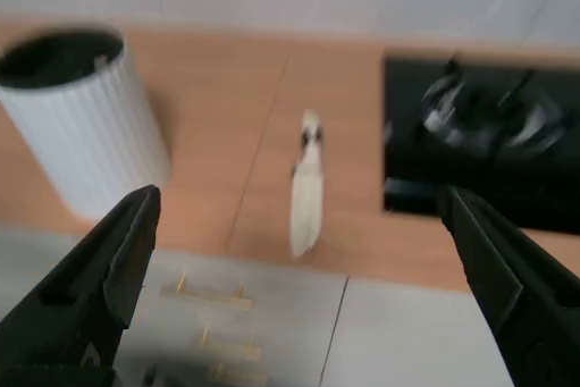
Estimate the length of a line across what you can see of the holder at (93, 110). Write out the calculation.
Physical size ≈ 13.9 cm
Edge pixels: (29, 145), (142, 85)
Size in pixels = sqrt((142 - 29)^2 + (145 - 85)^2) = 128 px
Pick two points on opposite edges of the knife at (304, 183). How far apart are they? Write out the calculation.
Physical size ≈ 4.4 cm
Edge pixels: (292, 183), (324, 185)
Size in pixels = sqrt((324 - 292)^2 + (185 - 183)^2) = 32 px
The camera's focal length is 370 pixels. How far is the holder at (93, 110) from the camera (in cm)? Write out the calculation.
Distance = focal length * physical size / size in pixels = 370 * 13.9 / 128 = 40.2 cm
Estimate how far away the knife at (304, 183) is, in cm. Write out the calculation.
Distance = focal length * physical size / size in pixels = 370 * 4.4 / 32 = 50.9 cm
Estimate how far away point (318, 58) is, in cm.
75.9
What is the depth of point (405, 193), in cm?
51.0
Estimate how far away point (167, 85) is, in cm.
71.1
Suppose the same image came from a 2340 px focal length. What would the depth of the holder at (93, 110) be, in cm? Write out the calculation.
Distance = focal length * physical size / size in pixels = 2340 * 13.9 / 128 = 254.1 cm
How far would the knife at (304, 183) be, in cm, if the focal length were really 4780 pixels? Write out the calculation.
Distance = focal length * physical size / size in pixels = 4780 * 4.4 / 32 = 657.2 cm
